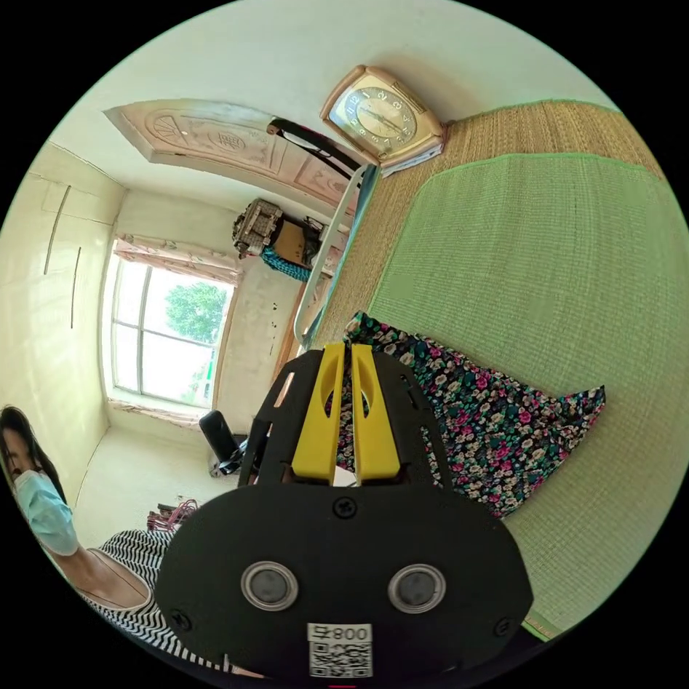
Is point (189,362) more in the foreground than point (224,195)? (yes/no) no
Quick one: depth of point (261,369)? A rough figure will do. about 3.0 meters
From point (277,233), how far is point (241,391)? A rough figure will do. about 2.4 meters
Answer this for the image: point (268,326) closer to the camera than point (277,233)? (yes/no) no
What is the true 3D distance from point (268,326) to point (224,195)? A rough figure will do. about 1.8 meters
